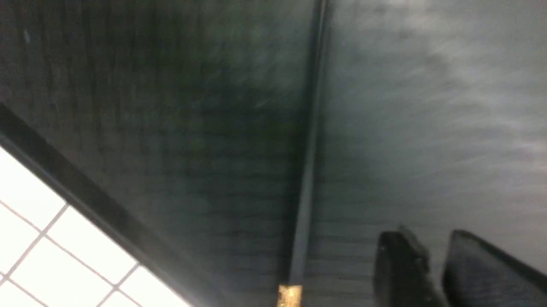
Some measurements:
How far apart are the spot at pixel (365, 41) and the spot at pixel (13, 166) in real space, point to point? The distance is about 197 millimeters.
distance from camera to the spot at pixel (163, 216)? That's 211 millimeters.
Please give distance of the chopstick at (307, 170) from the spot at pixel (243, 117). ~43 millimeters
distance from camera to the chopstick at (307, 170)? 200 millimeters from the camera.
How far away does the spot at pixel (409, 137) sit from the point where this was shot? Maybe 193 millimeters.
